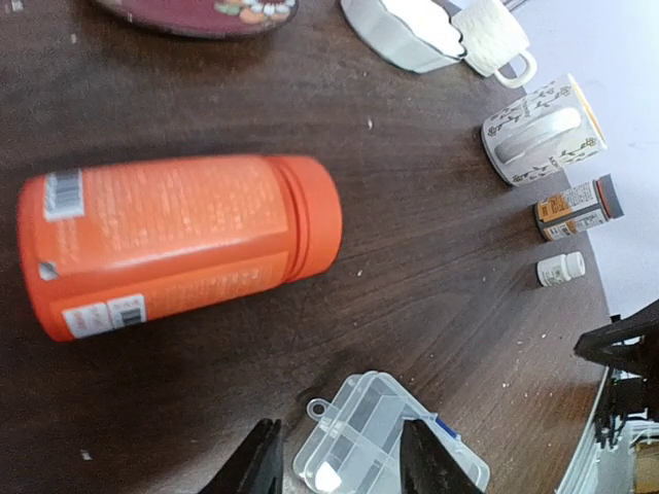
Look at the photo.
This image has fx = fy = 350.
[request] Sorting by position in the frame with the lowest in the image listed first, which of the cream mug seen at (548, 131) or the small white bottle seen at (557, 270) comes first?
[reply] the small white bottle
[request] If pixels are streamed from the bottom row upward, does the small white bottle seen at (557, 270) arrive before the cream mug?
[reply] yes
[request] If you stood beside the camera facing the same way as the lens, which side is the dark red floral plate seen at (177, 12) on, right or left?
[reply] left
